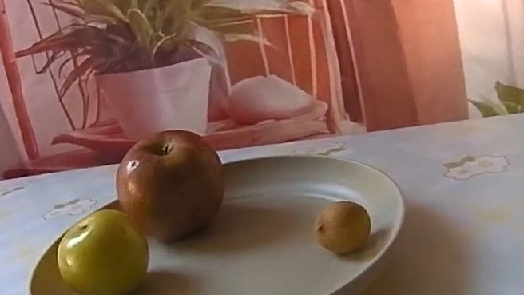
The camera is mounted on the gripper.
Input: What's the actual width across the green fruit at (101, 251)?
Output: About 4.5 cm, judging by the image.
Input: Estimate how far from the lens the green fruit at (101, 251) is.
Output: The green fruit at (101, 251) sits about 29.3 cm away.
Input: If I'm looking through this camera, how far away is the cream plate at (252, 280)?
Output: The camera is 29.3 cm from the cream plate at (252, 280).
